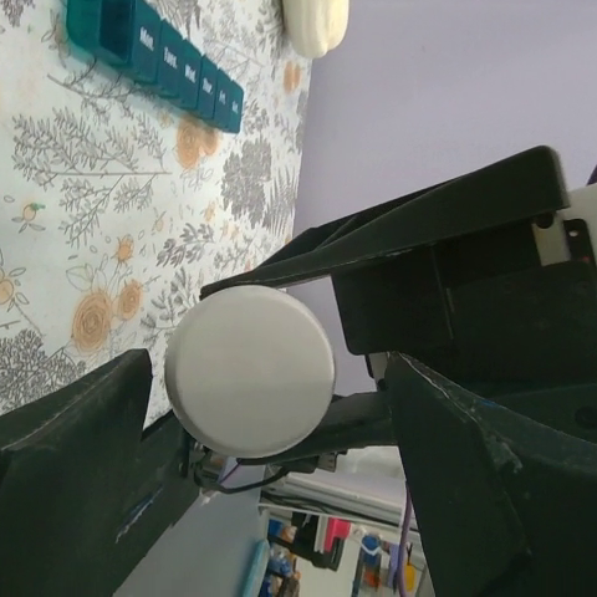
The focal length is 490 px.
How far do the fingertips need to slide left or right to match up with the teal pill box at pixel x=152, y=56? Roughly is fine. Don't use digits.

Left by seven centimetres.

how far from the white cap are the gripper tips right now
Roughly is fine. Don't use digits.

Three centimetres.

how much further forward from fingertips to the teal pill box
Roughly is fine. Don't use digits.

Twenty-one centimetres.

